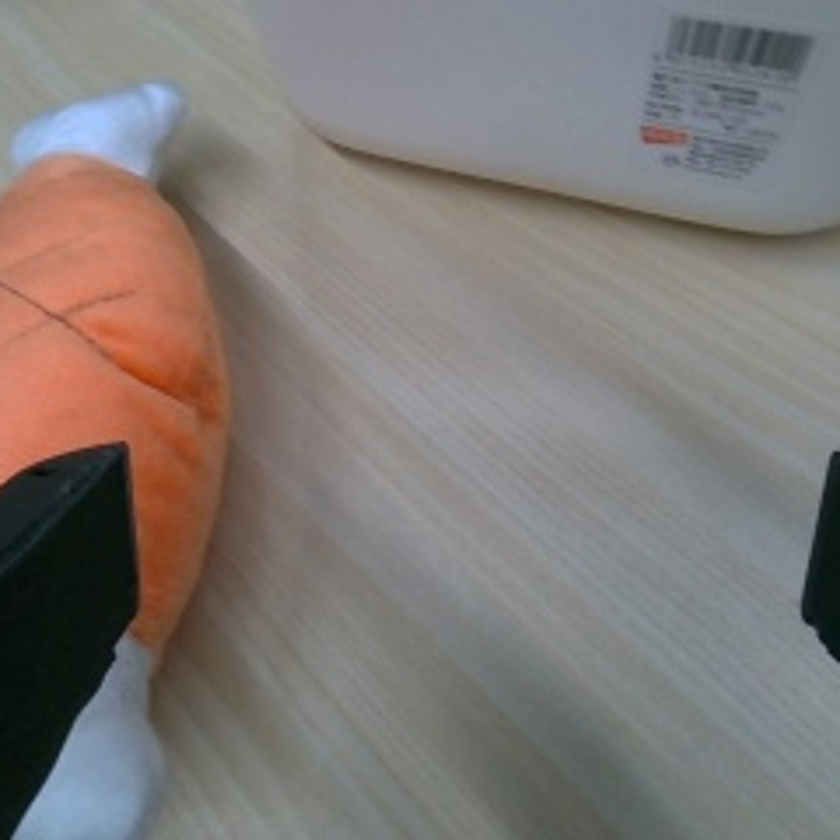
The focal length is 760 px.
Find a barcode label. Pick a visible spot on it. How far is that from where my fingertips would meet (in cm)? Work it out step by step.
Where the fingertips would meet: at (454, 464), depth: about 11.2 cm
Barcode label: at (736, 47), depth: about 13.9 cm
Forward = object depth - fingertip depth = 13.9 - 11.2 = 2.7 cm
Right of the fingertips: about 5.4 cm
Down from the fingertips: about -7.5 cm
Straight-line distance = sqrt(forward^2 + right^2 + down^2) = sqrt(2.7^2 + 5.4^2 + (-7.5)^2) = 9.6 cm
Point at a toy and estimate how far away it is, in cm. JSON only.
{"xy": [54, 348], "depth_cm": 14.1}
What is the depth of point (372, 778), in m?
0.149
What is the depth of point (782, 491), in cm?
16.3
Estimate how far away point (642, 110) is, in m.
0.159
